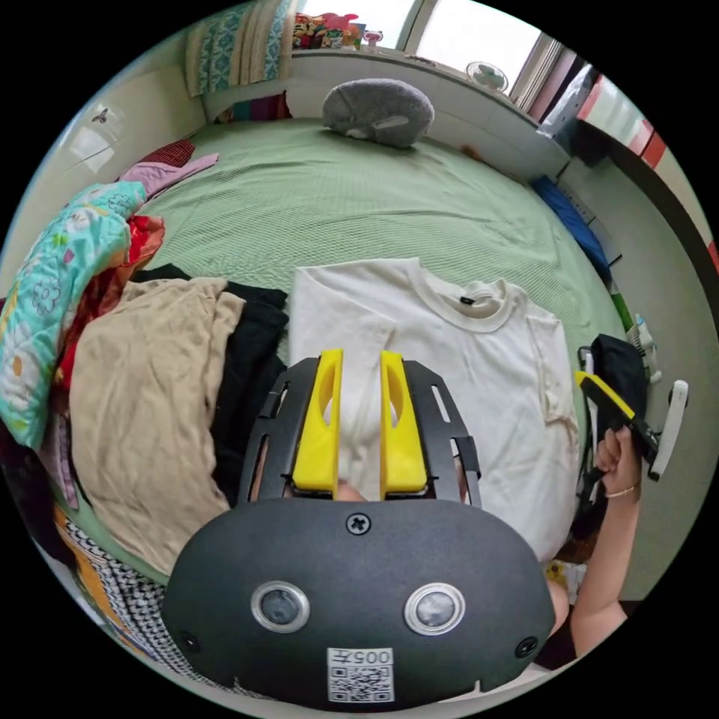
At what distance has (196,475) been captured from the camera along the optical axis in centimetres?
13.6

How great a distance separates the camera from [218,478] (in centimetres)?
17.7

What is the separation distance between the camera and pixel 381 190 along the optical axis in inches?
17.68

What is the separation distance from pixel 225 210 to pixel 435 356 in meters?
0.573

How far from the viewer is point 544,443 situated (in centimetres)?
30.0

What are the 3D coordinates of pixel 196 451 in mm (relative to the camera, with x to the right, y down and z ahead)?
(-147, 77, 142)

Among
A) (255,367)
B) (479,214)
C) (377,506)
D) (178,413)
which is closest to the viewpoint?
(377,506)

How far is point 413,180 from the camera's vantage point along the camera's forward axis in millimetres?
523

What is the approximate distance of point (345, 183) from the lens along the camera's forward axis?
43.6 cm

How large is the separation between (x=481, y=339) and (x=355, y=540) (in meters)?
0.378

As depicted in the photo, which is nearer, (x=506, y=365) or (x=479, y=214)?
(x=506, y=365)

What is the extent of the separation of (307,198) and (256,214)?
123 mm

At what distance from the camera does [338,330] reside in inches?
11.60

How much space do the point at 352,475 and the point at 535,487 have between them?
0.352m

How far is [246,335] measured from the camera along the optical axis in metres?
0.233

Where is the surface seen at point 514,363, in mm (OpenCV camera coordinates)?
(290, -2, 341)

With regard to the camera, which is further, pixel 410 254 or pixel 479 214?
pixel 479 214

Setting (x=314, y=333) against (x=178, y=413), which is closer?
(x=178, y=413)

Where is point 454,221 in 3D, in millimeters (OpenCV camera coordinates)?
(249, -386, 459)

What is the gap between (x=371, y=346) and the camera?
0.295m

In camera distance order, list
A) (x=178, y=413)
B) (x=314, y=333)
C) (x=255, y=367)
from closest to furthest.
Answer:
1. (x=178, y=413)
2. (x=255, y=367)
3. (x=314, y=333)

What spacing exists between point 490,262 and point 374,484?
1.708 feet

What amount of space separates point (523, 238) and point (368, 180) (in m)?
0.556
